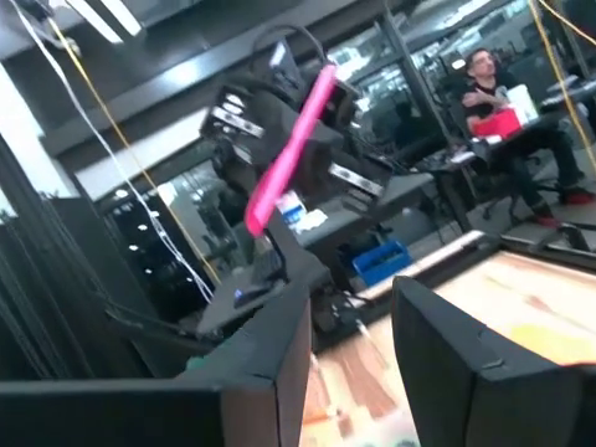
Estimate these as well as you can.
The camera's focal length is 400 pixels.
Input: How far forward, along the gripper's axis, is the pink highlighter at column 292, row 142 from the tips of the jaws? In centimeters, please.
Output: Approximately 23 cm
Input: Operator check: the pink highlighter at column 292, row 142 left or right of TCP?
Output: Left
